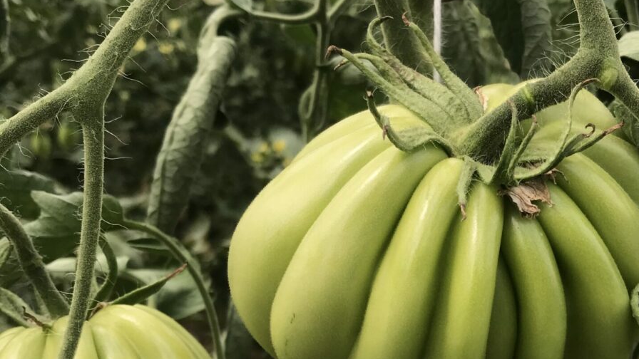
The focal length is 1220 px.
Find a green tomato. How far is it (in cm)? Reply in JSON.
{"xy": [444, 273], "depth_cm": 27.5}
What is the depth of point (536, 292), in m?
0.273
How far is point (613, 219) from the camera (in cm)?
28.4
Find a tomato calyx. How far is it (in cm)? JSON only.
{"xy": [461, 117], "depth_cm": 29.1}
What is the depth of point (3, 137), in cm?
24.0
